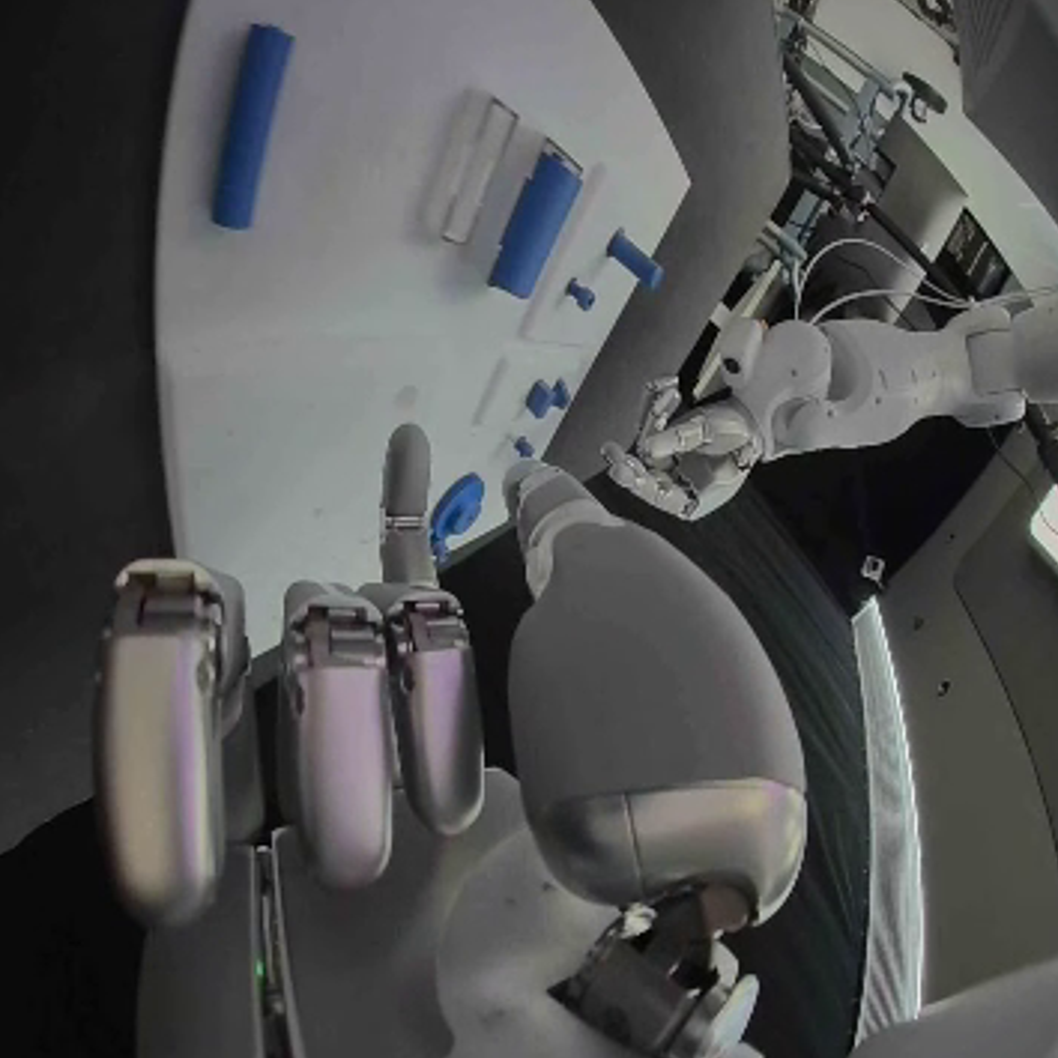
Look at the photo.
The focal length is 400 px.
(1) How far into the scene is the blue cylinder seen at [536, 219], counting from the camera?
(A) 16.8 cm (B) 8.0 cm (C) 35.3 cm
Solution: A
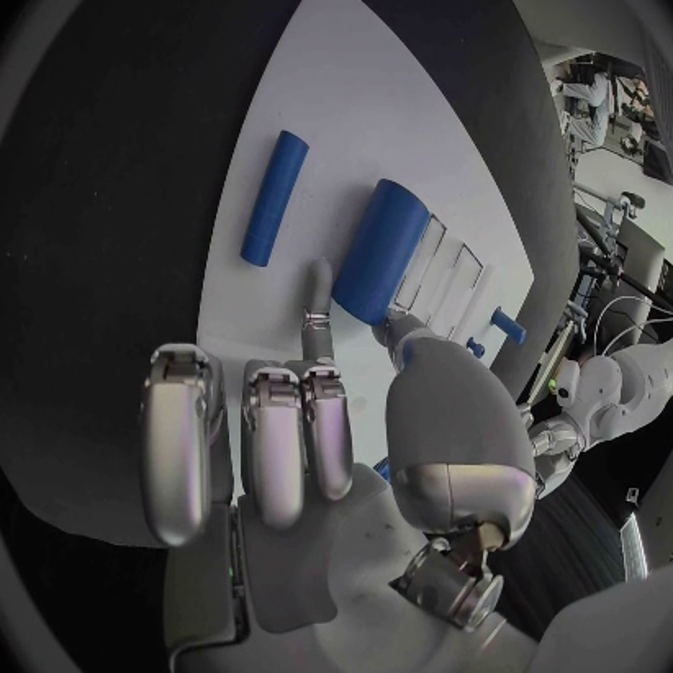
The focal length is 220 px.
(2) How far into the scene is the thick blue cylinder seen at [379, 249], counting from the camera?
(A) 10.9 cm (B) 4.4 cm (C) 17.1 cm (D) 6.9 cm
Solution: A
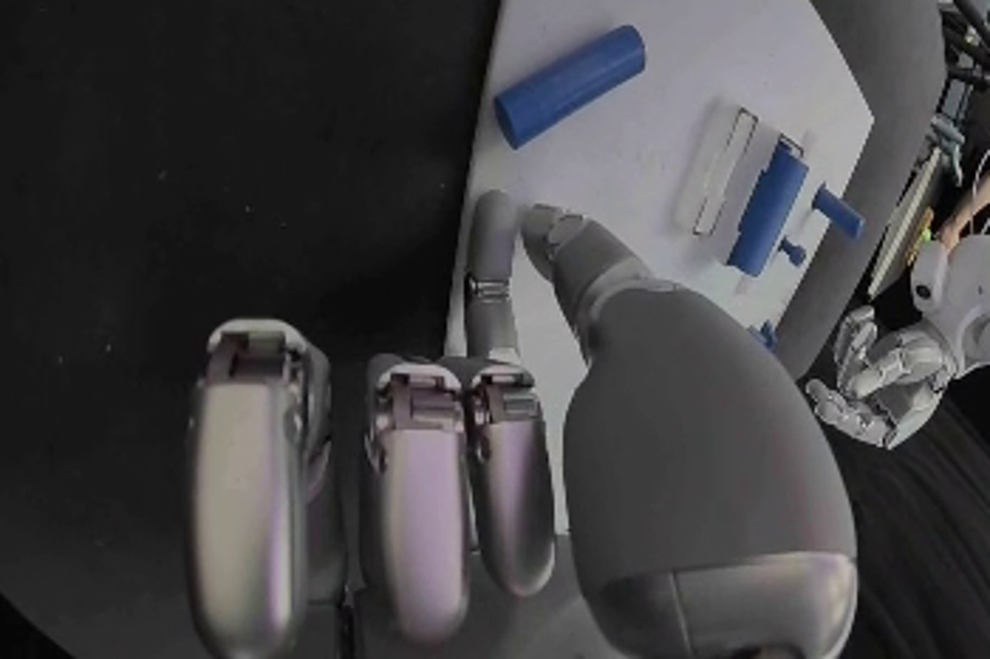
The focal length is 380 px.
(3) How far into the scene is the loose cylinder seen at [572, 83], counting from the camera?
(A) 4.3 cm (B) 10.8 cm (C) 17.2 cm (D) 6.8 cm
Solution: B
